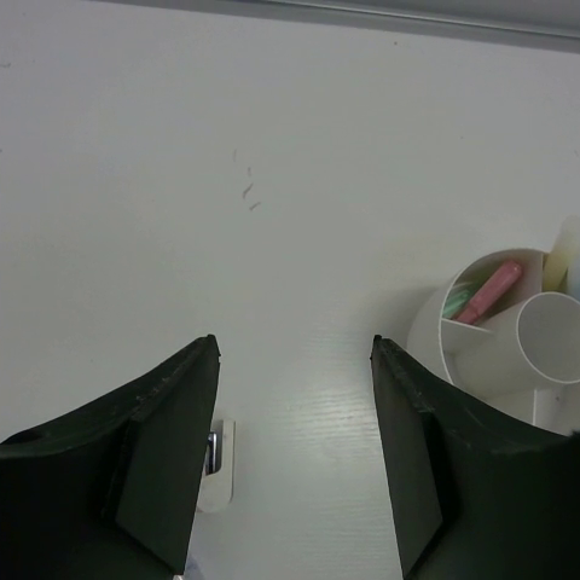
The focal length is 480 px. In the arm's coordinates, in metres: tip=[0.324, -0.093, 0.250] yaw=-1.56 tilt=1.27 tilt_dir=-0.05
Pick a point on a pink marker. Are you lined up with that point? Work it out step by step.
Pink marker: at (508, 274)
Spot straight below the gripper: (253, 432)
Error right in the image ≈ 0.186 m
Error up in the image ≈ 0.108 m
Image right, in the arm's axes = (cos(yaw), sin(yaw)) = (cos(-1.56), sin(-1.56)) = (0.011, -1.000)
Image up, in the arm's axes = (-sin(yaw), cos(yaw)) = (1.000, 0.011)
Move = error right × image right + error up × image up = 0.186 × (0.011, -1.000) + 0.108 × (1.000, 0.011) = (0.110, -0.185) m
Target = tip + move = (0.324, -0.093) + (0.110, -0.185) = (0.434, -0.278) m
Distance to move = √(0.110² + (-0.185)²) = 0.215 m
Lined up (within 0.02 m)? 0.215 ≥ 0.02, so no
